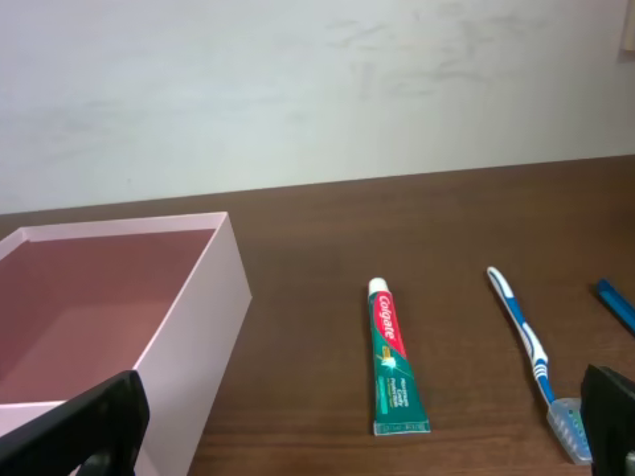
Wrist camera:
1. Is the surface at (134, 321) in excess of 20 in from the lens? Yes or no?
no
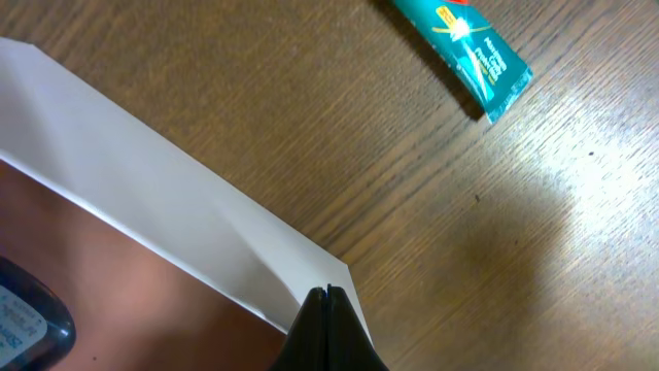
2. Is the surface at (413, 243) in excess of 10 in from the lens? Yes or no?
no
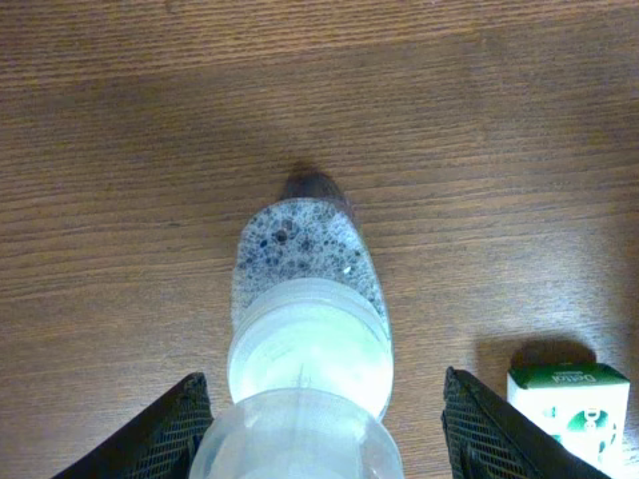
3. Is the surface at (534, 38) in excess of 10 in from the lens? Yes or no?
no
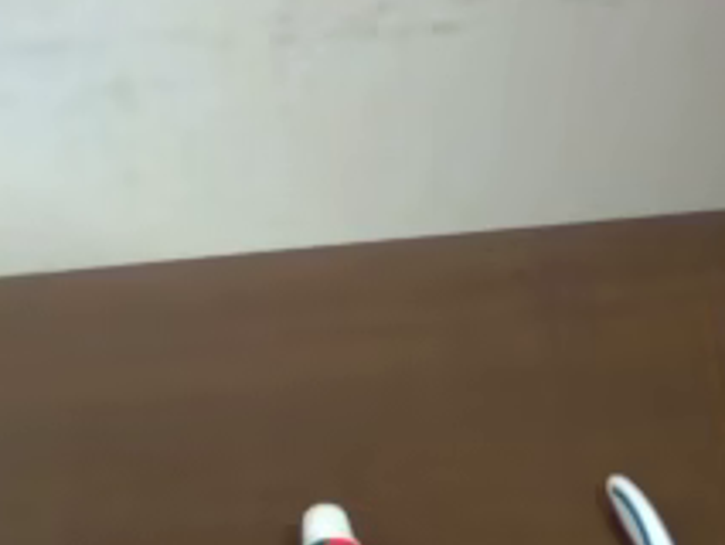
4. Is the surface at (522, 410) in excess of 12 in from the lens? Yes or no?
yes
